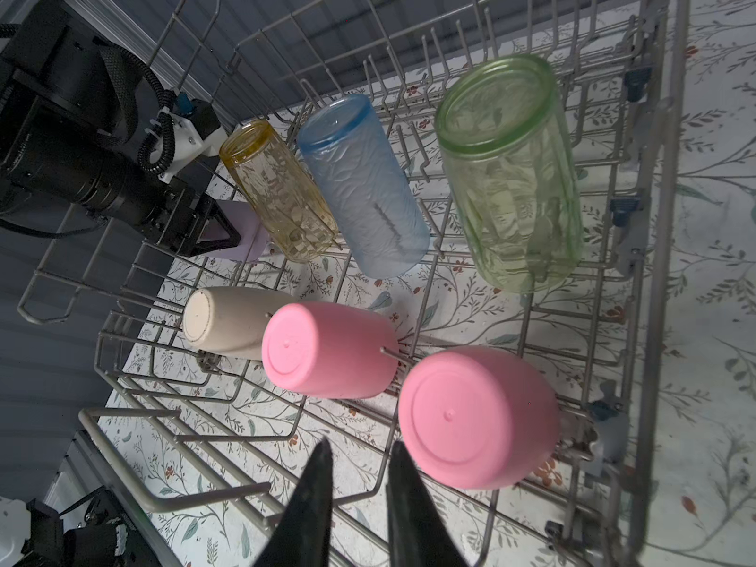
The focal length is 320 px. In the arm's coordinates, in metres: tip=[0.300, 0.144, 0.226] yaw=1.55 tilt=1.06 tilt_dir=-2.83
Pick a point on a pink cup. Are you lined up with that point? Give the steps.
Pink cup: at (324, 359)
Spot straight below the gripper: (439, 463)
Offset right in the image ≈ -0.074 m
Offset up in the image ≈ 0.057 m
Image right, in the arm's axes = (cos(yaw), sin(yaw)) = (cos(1.55), sin(1.55)) = (0.021, 1.000)
Image up, in the arm's axes = (-sin(yaw), cos(yaw)) = (-1.000, 0.021)
Move = offset right · image right + offset up · image up = -0.074 · (0.021, 1.000) + 0.057 · (-1.000, 0.021) = (-0.059, -0.073) m
Goal = tip + move = (0.300, 0.144) + (-0.059, -0.073) = (0.241, 0.071) m
Length of the move = √((-0.059)² + (-0.073)²) = 0.094 m
Lined up (within 0.02 m)? 0.094 ≥ 0.02, so no
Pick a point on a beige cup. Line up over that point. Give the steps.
Beige cup: at (226, 313)
Spot straight below the gripper: (439, 463)
Offset right in the image ≈ -0.191 m
Offset up in the image ≈ 0.113 m
Image right, in the arm's axes = (cos(yaw), sin(yaw)) = (cos(1.55), sin(1.55)) = (0.021, 1.000)
Image up, in the arm's axes = (-sin(yaw), cos(yaw)) = (-1.000, 0.021)
Move = offset right · image right + offset up · image up = -0.191 · (0.021, 1.000) + 0.113 · (-1.000, 0.021) = (-0.117, -0.189) m
Goal = tip + move = (0.300, 0.144) + (-0.117, -0.189) = (0.183, -0.045) m
Length of the move = √((-0.117)² + (-0.189)²) = 0.222 m
Lined up to begin with (within 0.02 m)? 0.222 ≥ 0.02, so no
